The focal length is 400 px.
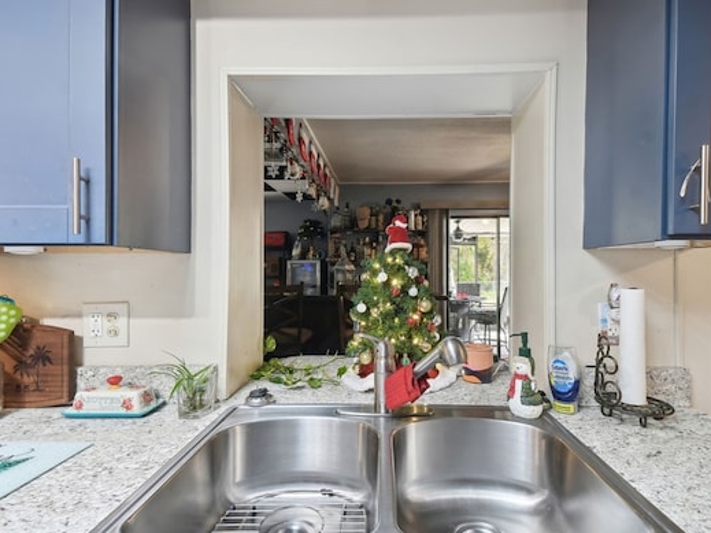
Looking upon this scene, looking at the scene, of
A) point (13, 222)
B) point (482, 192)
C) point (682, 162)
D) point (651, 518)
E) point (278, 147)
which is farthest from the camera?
point (482, 192)

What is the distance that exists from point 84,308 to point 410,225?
413 centimetres

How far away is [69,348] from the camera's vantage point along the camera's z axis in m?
1.17

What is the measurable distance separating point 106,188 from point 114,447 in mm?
560

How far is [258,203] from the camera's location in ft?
4.85

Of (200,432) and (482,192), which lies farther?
(482,192)

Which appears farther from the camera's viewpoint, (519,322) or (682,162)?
(519,322)

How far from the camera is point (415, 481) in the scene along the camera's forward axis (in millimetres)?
976

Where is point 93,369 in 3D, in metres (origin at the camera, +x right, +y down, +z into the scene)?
(-0.74, 0.29, 1.18)

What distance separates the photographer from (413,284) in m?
1.33

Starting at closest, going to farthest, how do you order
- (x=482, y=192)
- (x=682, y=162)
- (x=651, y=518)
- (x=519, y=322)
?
(x=651, y=518) < (x=682, y=162) < (x=519, y=322) < (x=482, y=192)

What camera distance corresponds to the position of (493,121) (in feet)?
9.74

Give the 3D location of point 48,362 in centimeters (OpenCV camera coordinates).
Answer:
(-84, 27, 115)

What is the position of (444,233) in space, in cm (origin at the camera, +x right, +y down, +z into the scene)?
(117, -42, 516)

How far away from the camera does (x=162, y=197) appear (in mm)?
1057

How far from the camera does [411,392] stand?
98 centimetres

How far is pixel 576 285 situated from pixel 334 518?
0.87 m

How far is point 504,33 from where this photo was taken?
1107mm

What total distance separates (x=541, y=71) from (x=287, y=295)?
2.31 meters

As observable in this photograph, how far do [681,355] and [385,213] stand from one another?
13.8 ft

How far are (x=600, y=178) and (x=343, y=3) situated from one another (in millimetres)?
853

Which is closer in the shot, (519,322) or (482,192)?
(519,322)

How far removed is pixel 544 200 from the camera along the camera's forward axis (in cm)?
111
